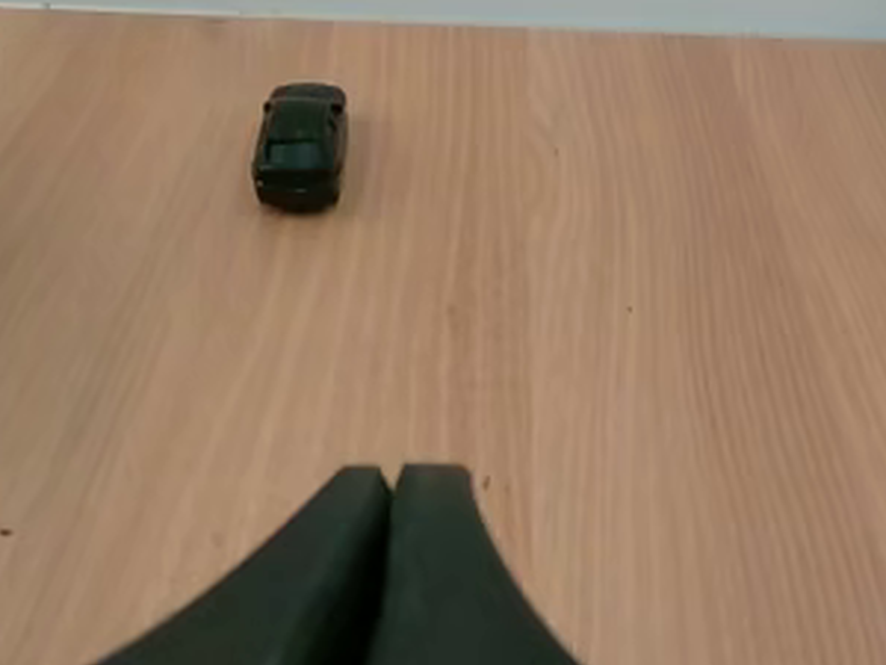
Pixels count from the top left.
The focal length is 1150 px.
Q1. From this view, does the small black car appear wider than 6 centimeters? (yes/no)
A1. No

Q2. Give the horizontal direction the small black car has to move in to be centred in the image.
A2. right

